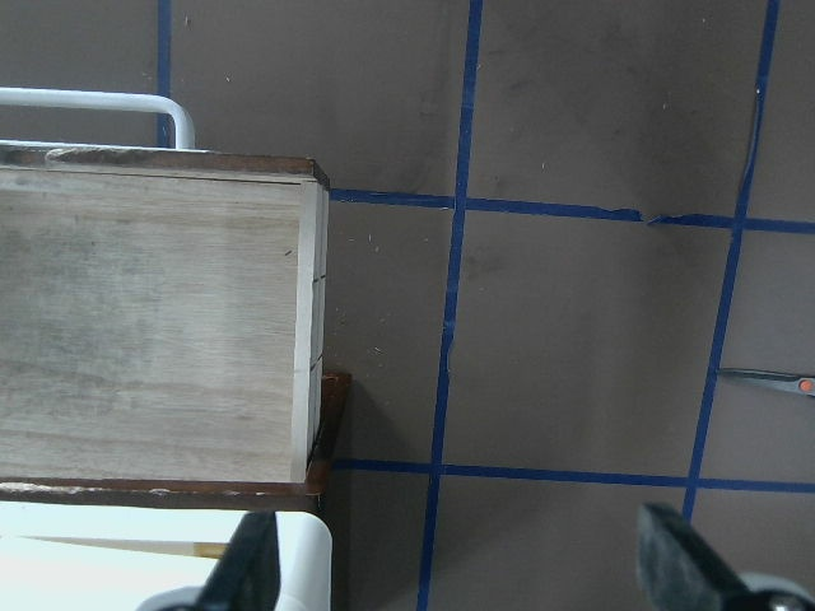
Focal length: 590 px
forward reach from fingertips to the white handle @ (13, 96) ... 19.1 centimeters.
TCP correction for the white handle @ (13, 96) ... Left 24.1 centimeters and up 16.0 centimeters.
